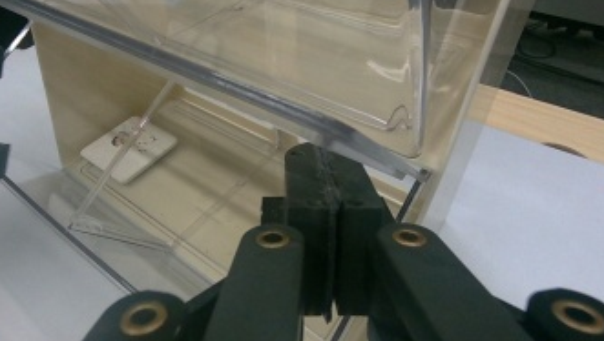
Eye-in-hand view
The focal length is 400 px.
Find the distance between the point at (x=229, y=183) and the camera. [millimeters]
299 mm
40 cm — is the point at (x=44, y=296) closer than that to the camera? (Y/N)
Y
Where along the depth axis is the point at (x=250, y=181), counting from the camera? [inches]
11.8 in
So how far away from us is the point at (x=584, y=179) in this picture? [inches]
11.9 in
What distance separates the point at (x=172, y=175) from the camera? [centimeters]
30.6 cm
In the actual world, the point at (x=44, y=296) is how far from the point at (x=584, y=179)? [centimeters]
37.9 cm
